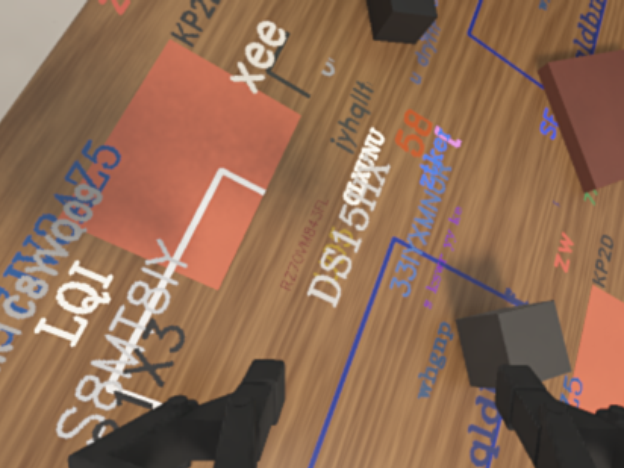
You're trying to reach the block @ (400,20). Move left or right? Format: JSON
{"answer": "right"}

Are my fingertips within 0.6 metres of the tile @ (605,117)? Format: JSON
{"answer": true}

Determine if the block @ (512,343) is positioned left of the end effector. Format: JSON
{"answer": false}

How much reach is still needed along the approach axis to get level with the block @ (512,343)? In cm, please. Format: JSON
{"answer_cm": 8}

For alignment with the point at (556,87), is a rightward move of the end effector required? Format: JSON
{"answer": true}

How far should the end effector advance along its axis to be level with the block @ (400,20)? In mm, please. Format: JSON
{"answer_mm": 144}

